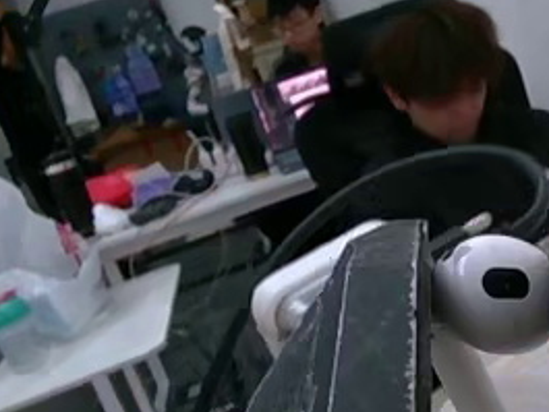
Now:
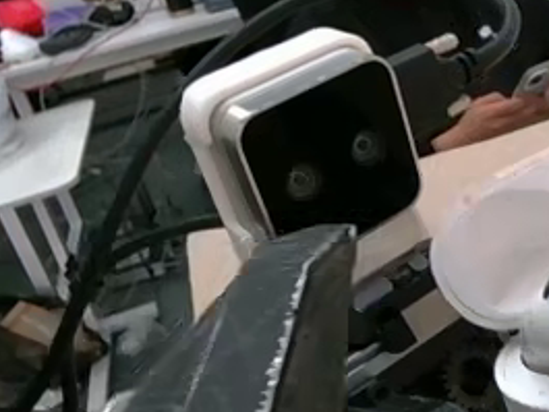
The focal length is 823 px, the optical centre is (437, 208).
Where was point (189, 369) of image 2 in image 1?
on the gripper
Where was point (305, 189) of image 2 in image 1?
hidden
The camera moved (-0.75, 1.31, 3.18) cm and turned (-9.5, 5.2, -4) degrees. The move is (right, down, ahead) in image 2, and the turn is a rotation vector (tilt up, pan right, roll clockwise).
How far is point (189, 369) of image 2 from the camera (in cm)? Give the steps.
In image 1: it moves with the camera, so can't triangulate
Estimated depth ≈ 6.4 cm
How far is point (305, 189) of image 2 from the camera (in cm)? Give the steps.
In image 1: hidden, so can't triangulate
Estimated depth ≈ 18.3 cm
